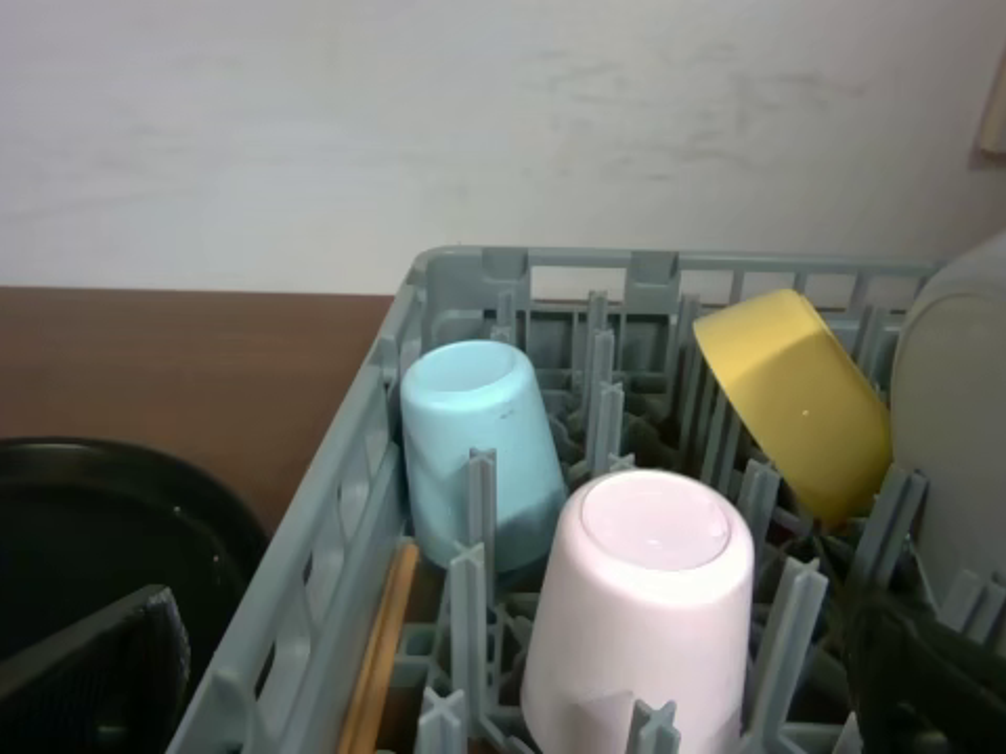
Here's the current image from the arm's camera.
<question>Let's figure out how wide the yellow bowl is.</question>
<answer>4.9 cm.</answer>
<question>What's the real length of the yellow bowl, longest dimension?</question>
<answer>10.0 cm.</answer>
